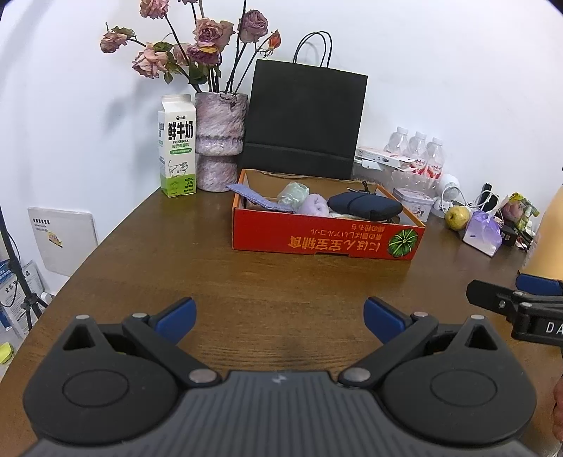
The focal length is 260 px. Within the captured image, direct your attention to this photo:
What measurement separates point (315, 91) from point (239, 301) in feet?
1.500

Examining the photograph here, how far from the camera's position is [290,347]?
259 millimetres

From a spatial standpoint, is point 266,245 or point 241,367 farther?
point 266,245

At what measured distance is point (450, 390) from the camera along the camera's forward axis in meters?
0.045

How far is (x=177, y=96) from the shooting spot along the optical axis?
491mm

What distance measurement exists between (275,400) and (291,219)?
337 millimetres

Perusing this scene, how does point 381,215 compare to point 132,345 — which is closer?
point 132,345

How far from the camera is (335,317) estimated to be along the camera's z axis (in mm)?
304

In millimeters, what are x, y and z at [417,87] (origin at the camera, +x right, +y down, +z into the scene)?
(387, -413, 577)

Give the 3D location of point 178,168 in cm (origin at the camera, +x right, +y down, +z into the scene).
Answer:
(-22.6, -14.6, 54.4)

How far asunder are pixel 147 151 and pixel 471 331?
0.804 m

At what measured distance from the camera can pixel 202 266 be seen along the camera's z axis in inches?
14.23

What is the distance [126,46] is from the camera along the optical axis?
51.3 centimetres

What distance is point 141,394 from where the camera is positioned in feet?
0.152

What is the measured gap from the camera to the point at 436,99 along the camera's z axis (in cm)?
58.8

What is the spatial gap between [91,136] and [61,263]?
0.616m

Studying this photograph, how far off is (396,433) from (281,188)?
574 mm

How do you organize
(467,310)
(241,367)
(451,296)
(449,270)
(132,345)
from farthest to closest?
(449,270)
(451,296)
(467,310)
(241,367)
(132,345)

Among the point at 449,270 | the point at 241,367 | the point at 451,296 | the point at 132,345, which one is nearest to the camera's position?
the point at 132,345

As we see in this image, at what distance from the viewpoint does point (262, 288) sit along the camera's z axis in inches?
13.31

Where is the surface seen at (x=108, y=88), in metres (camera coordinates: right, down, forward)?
(-0.513, -0.435, 0.569)

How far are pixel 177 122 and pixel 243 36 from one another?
227mm

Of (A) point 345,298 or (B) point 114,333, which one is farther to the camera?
(A) point 345,298
